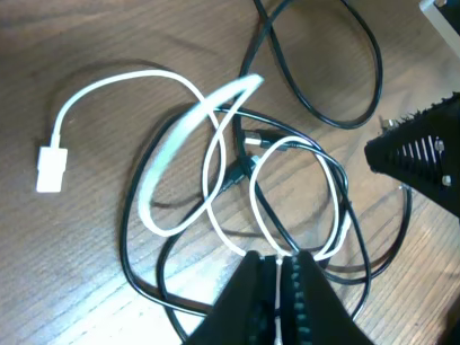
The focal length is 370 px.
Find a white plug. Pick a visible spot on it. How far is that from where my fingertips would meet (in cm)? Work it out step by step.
Where the fingertips would meet: pixel (275, 272), depth ≈ 9.5 cm
White plug: pixel (52, 155), depth ≈ 21.6 cm
Forward = object depth - fingertip depth = 21.6 - 9.5 = 12.1 cm
Right of the fingertips ≈ -13.4 cm
Down from the fingertips ≈ -2.6 cm
Straight-line distance = √(forward² + right² + down²) = √(12.1² + (-13.4)² + (-2.6)²) = 18.2 cm
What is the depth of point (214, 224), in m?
0.258
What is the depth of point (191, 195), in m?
0.256
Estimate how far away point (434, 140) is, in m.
0.195
